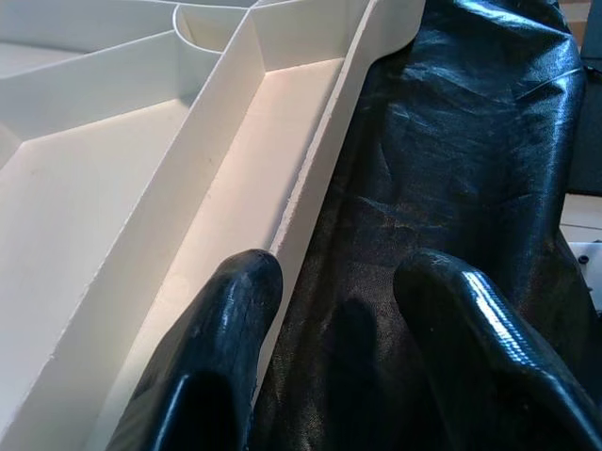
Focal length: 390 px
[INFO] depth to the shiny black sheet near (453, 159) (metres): 0.155
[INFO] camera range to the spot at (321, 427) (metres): 0.116
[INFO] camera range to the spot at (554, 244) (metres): 0.128
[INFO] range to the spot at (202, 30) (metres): 0.198
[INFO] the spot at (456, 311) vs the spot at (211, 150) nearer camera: spot at (456, 311)
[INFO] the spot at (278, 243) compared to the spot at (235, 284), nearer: spot at (235, 284)
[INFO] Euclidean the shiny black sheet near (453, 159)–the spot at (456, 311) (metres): 0.100
